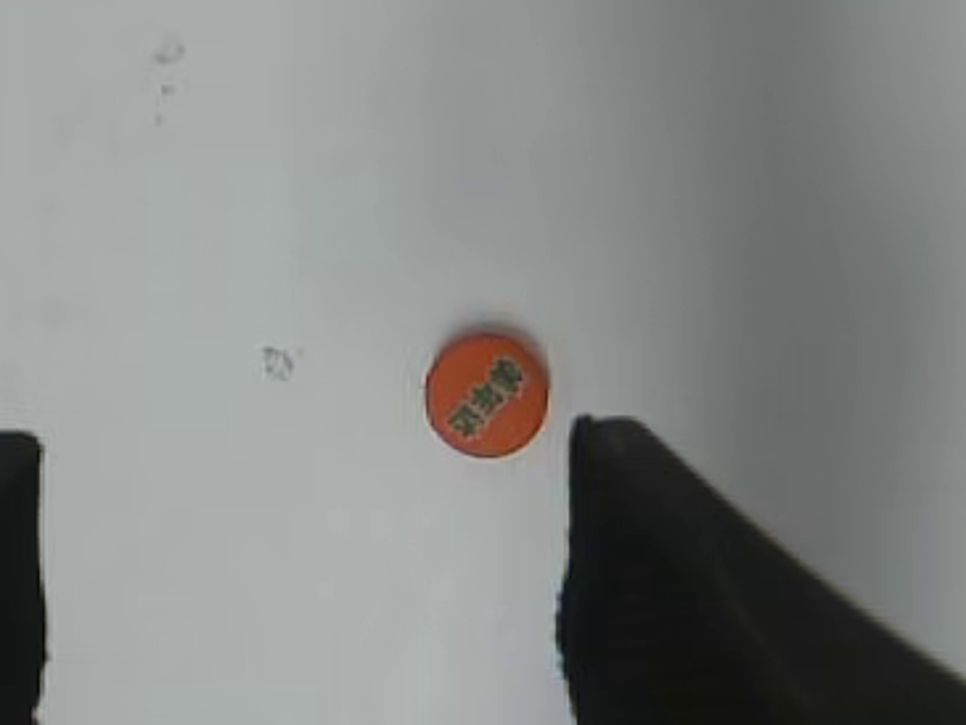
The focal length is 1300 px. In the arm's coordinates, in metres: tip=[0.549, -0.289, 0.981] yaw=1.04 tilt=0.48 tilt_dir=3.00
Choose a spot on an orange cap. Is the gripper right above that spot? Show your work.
Orange cap: pixel (485, 390)
Where the gripper would land: (443, 372)
Offset right in the picture: about 0.011 m
Offset up in the picture: about -0.004 m
Picture right, in the arm's axes = (cos(yaw), sin(yaw)) = (cos(1.04), sin(1.04)) = (0.506, 0.862)
Picture up, in the arm's axes = (-sin(yaw), cos(yaw)) = (-0.862, 0.506)
Move = offset right * picture right + offset up * picture up = 0.011 * (0.506, 0.862) + (-0.004) * (-0.862, 0.506) = (0.009, 0.007) m
Goal = tip + move = (0.549, -0.289) + (0.009, 0.007) = (0.558, -0.282) m
Distance to move = sqrt(0.009^2 + 0.007^2) = 0.011 m
Lined up (within 0.02 m)? 0.011 < 0.02, so yes
